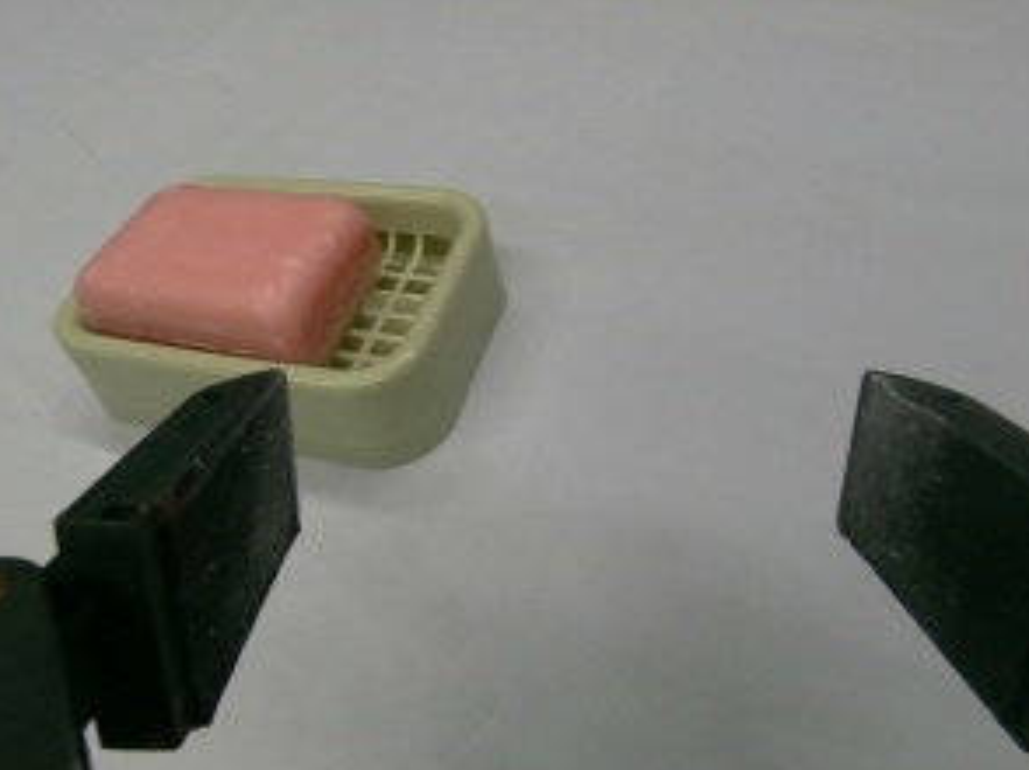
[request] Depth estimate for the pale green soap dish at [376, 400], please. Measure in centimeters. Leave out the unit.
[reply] 19
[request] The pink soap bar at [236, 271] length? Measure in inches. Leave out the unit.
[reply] 3
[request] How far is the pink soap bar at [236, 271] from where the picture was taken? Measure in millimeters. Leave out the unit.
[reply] 206
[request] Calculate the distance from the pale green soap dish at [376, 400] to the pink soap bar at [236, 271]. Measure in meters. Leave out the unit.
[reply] 0.06
